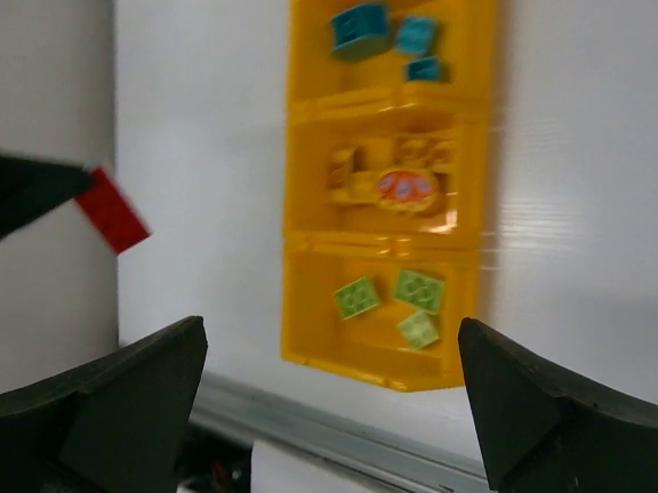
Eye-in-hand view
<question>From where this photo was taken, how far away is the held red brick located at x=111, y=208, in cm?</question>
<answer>Depth: 32.6 centimetres.</answer>
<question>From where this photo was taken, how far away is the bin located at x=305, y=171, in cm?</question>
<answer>Depth: 44.1 centimetres.</answer>
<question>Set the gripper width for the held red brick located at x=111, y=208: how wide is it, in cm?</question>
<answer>Looks like 2.9 centimetres.</answer>
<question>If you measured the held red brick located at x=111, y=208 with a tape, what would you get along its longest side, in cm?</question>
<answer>My estimate is 5.0 centimetres.</answer>
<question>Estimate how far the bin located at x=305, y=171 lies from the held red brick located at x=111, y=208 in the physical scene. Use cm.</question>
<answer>About 18.2 centimetres.</answer>
